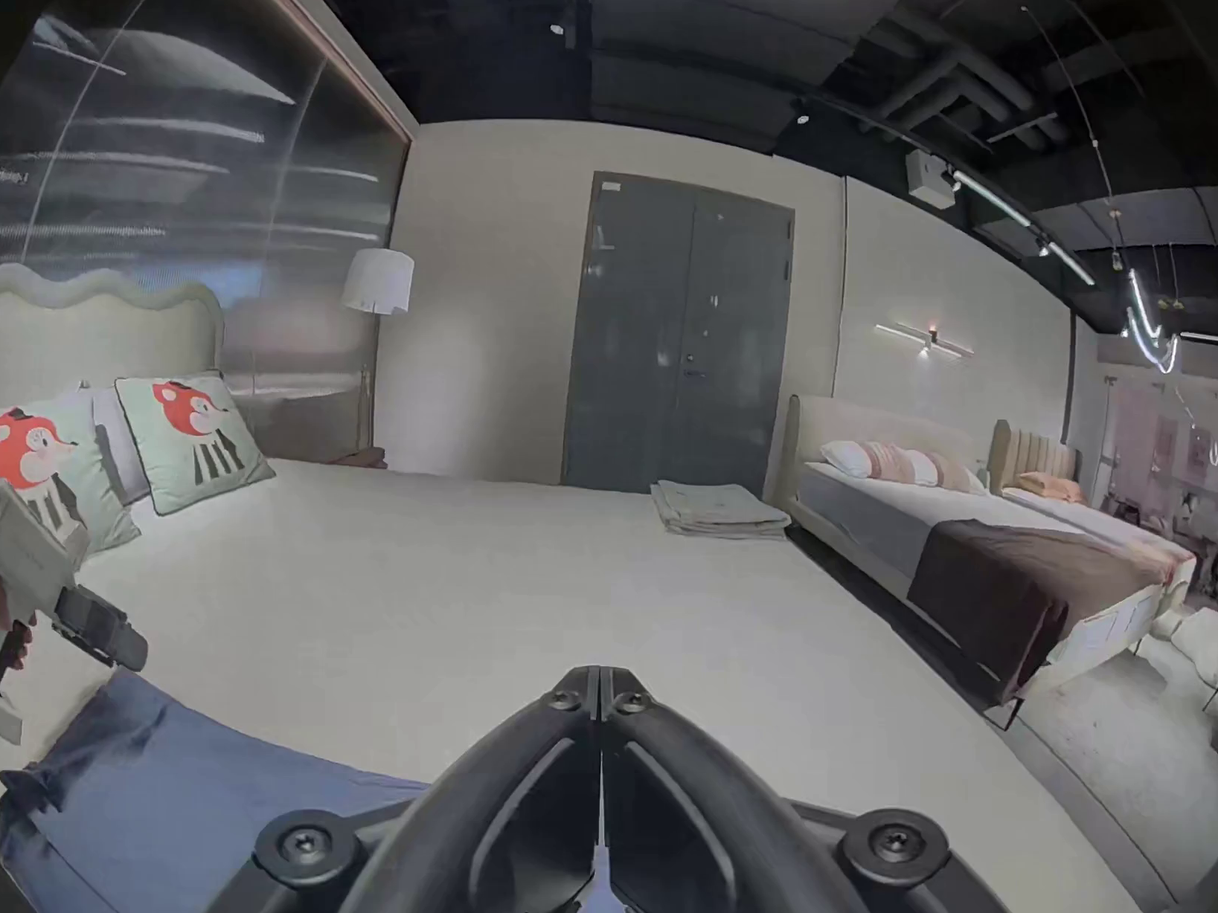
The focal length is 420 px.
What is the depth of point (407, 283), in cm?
187.9
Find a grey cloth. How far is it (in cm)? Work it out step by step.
Position in the image: (693, 509)
Edge pixels: (656, 506), (785, 514)
Span in pixels = √((785 − 656)² + (514 − 506)²) = 129 px
True span ≈ 31.8 cm
Distance from the camera = focal length × true span / span in pixels = 420 × 31.8 / 129 = 103.5 cm
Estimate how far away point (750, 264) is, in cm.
254.3
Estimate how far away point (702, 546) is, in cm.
86.7
